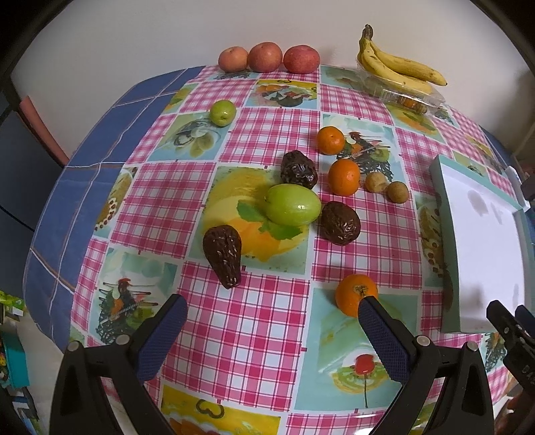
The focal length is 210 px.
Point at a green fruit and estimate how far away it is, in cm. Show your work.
Pixel: (290, 204)
Endpoints: (265, 204), (321, 204)
Size in pixels = 321 − 265 = 56 px
True size ≈ 5.0 cm
Depth = focal length × true size / size in pixels = 210 × 5.0 / 56 = 18.8 cm
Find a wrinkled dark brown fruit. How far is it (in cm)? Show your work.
Pixel: (221, 242)
Endpoints: (222, 225), (222, 284)
Size in pixels = 284 − 225 = 59 px
True size ≈ 5.1 cm
Depth = focal length × true size / size in pixels = 210 × 5.1 / 59 = 18.2 cm
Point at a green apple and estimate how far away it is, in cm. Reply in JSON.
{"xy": [223, 109], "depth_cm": 24.3}
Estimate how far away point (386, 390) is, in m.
0.13
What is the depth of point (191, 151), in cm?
25.4
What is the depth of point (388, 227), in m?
0.20
